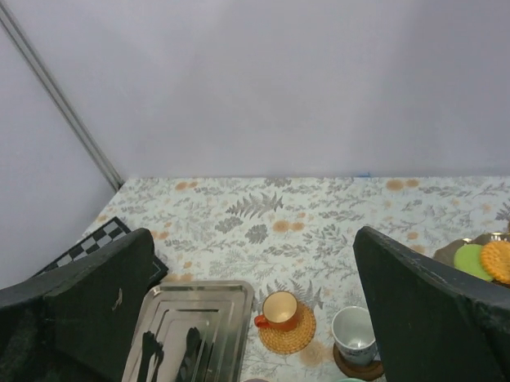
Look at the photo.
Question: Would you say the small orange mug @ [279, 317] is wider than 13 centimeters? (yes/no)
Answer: No

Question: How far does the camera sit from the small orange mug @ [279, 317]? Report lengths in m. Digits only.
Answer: 0.602

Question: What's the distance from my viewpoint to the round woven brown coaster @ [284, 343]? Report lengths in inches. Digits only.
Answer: 24.7

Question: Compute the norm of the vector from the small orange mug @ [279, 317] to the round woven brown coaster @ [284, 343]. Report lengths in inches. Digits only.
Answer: 2.5

